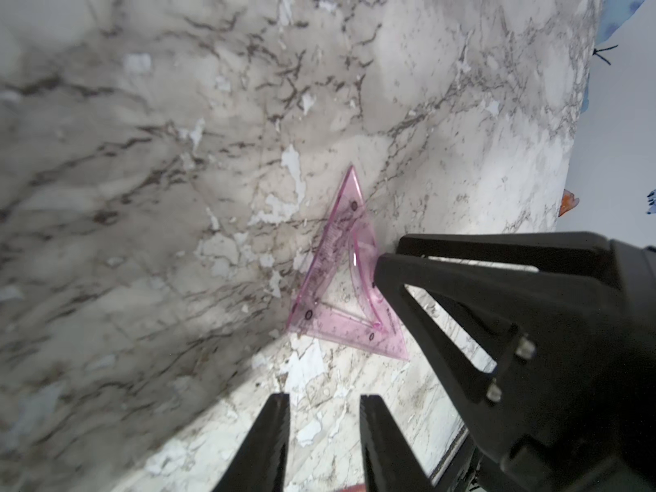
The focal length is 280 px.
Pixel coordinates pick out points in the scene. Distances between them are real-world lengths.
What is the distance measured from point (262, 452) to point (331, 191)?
3.36 inches

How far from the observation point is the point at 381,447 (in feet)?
0.225

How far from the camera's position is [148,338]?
79 mm

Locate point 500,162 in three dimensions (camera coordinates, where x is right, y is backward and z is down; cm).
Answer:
(14.2, -23.1, -6.4)

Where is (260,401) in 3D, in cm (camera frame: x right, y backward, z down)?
(-2.8, -11.2, 6.0)

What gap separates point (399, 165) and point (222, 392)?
0.123 meters

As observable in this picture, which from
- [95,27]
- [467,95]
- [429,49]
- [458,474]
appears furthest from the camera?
[458,474]

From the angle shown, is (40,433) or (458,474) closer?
(40,433)

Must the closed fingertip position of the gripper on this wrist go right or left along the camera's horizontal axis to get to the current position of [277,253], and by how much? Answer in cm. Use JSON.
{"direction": "left", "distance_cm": 1.7}

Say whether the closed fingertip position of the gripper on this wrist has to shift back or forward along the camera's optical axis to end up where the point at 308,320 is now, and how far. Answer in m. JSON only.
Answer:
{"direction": "forward", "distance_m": 0.026}

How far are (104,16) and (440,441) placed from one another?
1.182 ft

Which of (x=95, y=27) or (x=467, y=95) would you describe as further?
(x=467, y=95)

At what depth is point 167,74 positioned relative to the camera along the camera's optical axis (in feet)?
0.228

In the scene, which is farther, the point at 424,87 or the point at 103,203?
the point at 424,87

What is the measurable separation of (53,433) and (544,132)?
0.408 meters

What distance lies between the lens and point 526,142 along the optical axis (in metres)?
0.266

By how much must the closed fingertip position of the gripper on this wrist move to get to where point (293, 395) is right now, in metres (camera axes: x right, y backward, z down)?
(-0.014, -0.030, 0.012)

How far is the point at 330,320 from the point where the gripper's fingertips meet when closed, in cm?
4.1

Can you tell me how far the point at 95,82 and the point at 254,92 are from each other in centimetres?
3.9

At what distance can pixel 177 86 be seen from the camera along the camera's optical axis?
72mm

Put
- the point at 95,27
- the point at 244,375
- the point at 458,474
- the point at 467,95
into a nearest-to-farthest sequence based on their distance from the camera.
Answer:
the point at 95,27 < the point at 244,375 < the point at 467,95 < the point at 458,474

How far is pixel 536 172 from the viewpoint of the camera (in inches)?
12.13

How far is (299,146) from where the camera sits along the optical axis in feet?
0.327

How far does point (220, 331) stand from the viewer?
93 millimetres

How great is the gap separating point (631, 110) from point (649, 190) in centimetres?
10.9

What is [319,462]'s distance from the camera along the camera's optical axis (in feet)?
0.484

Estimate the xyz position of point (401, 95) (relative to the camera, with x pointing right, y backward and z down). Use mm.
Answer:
(35, -132, -66)
